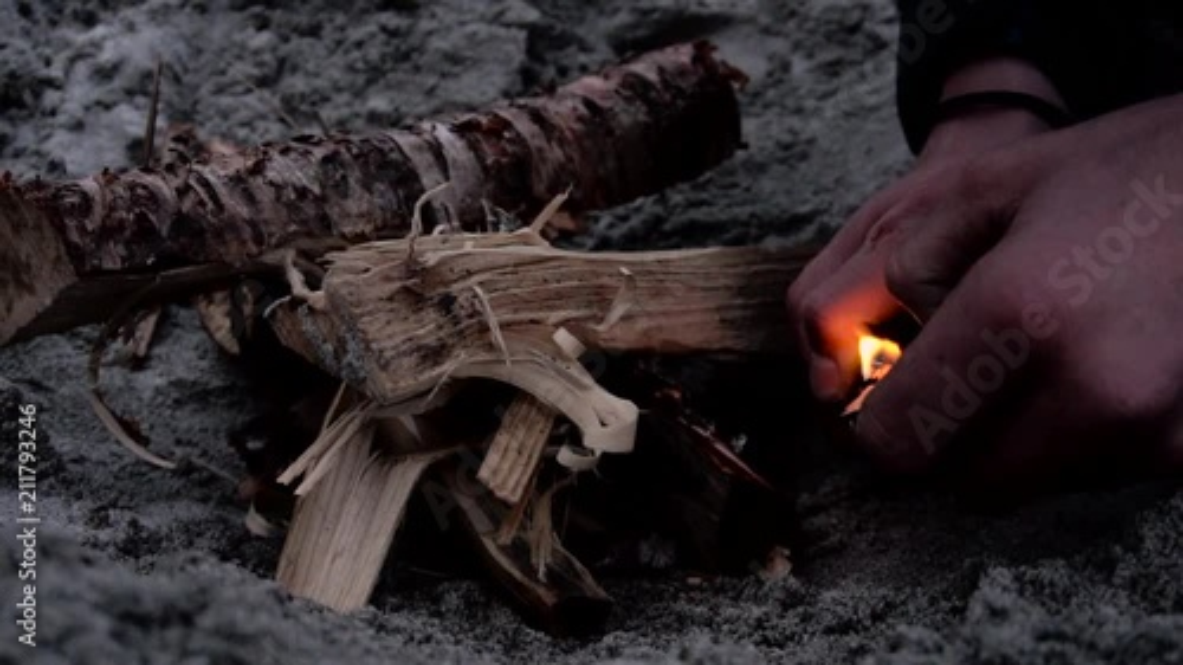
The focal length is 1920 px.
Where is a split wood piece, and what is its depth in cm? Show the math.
Pixel: (524, 313)
Edge pixels: (273, 323), (779, 299)
Size in pixels = sqrt((779 - 273)^2 + (323 - 299)^2) = 507 px
True size ≈ 21.6 cm
Depth = focal length * true size / size in pixels = 1920 * 21.6 / 507 = 81.8 cm
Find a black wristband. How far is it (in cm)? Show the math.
Pixel: (1002, 102)
Edge pixels: (938, 105), (1070, 114)
Size in pixels = sqrt((1070 - 938)^2 + (114 - 105)^2) = 132 px
True size ≈ 6.2 cm
Depth = focal length * true size / size in pixels = 1920 * 6.2 / 132 = 90.2 cm
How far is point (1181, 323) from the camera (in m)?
0.72
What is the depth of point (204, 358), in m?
0.97
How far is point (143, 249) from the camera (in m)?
0.85
